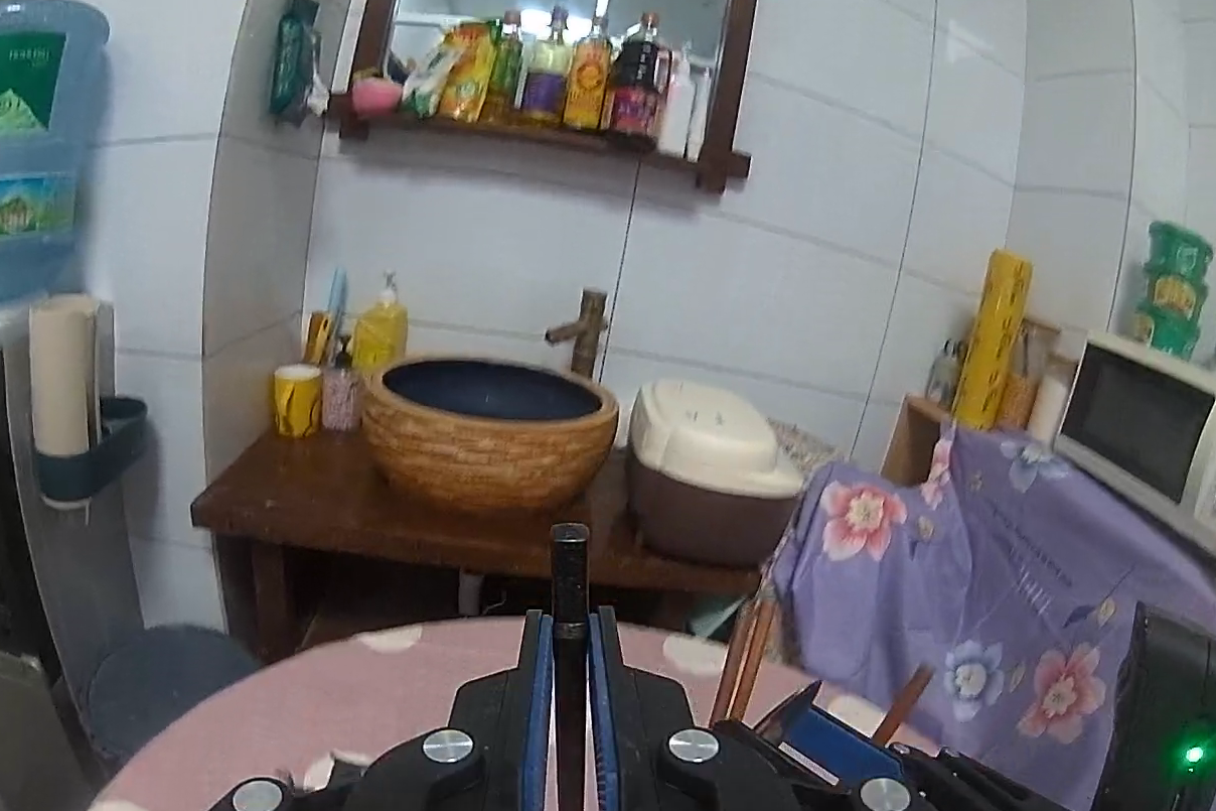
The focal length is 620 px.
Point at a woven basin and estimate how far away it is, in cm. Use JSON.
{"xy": [489, 429], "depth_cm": 75.3}
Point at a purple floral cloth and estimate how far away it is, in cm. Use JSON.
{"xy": [1023, 600], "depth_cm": 80.2}
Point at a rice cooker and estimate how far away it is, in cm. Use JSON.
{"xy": [711, 459], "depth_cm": 73.0}
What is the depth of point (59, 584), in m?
0.606
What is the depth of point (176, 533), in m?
0.806
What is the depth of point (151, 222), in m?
0.634
